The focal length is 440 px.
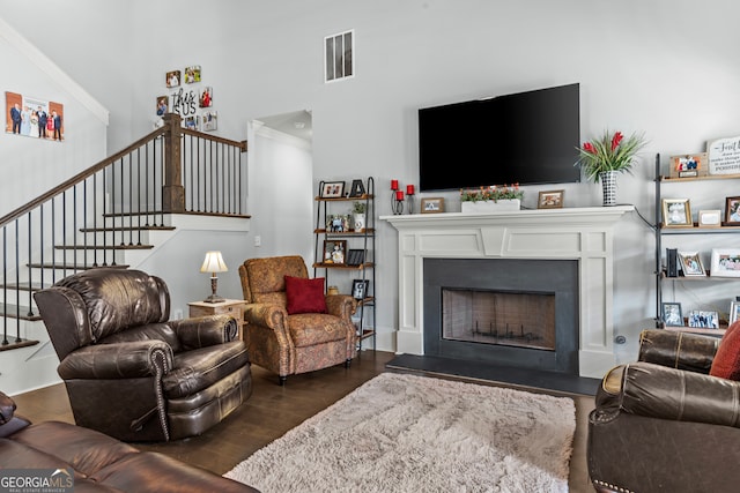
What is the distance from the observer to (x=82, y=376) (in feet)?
7.87

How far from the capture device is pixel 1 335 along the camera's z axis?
12.0 feet

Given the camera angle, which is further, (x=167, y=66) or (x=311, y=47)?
(x=167, y=66)

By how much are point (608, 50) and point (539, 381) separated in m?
2.75

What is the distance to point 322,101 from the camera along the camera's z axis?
16.2ft

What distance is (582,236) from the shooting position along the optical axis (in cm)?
362

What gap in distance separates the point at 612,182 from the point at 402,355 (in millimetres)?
2386

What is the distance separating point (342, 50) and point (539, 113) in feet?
7.37

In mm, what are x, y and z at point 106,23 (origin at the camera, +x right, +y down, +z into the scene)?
(-3587, -3043, 5996)

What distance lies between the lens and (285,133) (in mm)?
6047

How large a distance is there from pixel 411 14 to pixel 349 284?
112 inches

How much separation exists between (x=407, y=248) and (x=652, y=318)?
2.14 m

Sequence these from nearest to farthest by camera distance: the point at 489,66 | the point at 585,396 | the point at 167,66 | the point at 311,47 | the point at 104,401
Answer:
the point at 104,401
the point at 585,396
the point at 489,66
the point at 311,47
the point at 167,66

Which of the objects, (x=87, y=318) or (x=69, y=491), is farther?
(x=87, y=318)

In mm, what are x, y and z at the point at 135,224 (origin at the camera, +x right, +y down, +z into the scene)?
(-2658, -249, 4992)

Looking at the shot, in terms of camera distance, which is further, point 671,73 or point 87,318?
point 671,73

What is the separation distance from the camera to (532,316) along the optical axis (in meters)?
3.97

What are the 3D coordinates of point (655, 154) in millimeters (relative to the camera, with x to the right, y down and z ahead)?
(2252, -731, 3475)

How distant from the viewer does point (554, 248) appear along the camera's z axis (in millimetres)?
3729

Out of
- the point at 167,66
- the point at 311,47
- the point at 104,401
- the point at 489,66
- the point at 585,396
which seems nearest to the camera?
the point at 104,401

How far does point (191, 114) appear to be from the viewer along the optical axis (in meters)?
5.88

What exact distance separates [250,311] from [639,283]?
321cm

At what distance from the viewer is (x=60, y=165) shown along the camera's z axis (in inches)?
205
